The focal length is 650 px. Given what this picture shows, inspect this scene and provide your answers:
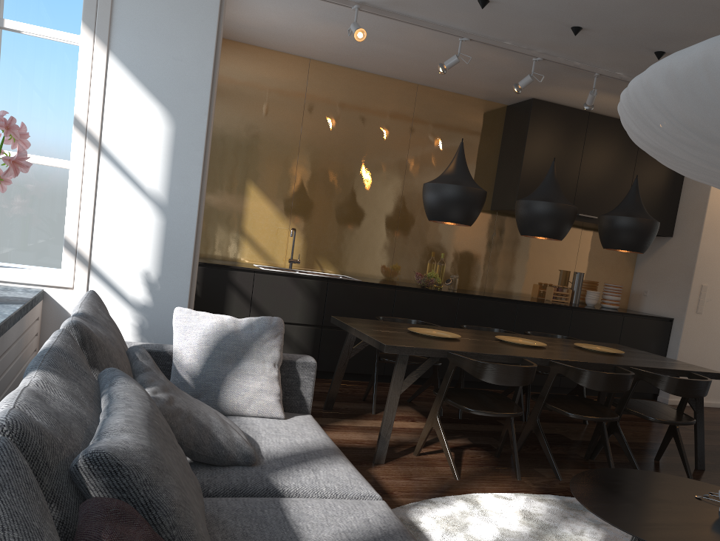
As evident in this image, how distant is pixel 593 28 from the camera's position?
4.39m

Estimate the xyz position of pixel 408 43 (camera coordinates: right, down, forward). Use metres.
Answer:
(0.38, -1.76, 5.25)

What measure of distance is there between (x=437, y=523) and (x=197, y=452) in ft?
4.41

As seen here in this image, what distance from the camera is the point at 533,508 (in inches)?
126

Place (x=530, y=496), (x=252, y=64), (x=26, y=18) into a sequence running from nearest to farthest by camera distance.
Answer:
(x=530, y=496) → (x=252, y=64) → (x=26, y=18)

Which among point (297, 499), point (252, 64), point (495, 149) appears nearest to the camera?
point (297, 499)

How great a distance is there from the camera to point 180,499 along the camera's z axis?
3.79ft

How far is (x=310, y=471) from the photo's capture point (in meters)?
2.15

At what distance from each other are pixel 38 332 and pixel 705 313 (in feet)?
20.8

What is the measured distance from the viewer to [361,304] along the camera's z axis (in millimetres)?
5695

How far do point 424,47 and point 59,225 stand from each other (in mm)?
16826

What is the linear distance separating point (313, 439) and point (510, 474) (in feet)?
5.62

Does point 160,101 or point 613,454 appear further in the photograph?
point 613,454

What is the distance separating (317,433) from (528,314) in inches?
159

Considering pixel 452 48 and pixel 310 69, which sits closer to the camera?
pixel 452 48

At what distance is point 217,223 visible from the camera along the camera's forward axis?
5.95 m

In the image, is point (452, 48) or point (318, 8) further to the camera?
point (452, 48)

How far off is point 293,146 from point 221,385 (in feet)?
12.6

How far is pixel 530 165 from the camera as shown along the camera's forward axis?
637 cm

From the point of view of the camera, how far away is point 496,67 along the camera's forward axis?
18.2 feet

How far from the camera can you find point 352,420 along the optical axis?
4.43 m

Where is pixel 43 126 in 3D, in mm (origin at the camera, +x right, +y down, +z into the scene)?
(-9174, -4150, 19438)

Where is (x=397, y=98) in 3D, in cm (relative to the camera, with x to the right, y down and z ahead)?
(36, -163, 639)
